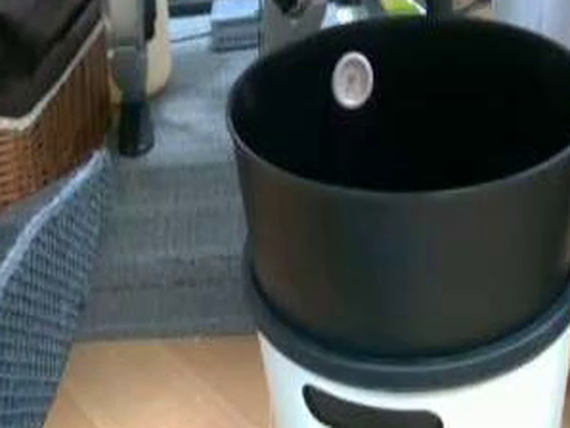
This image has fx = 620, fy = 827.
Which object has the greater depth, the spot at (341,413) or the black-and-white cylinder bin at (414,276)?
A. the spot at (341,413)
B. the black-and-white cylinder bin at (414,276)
A
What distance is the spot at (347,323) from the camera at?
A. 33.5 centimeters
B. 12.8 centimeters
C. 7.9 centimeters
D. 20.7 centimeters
A
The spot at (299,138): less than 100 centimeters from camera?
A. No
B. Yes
B
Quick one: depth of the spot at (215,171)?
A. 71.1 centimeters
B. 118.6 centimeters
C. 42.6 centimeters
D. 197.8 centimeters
B
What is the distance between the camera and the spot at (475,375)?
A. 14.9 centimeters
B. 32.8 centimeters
B
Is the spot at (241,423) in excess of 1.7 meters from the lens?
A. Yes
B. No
B
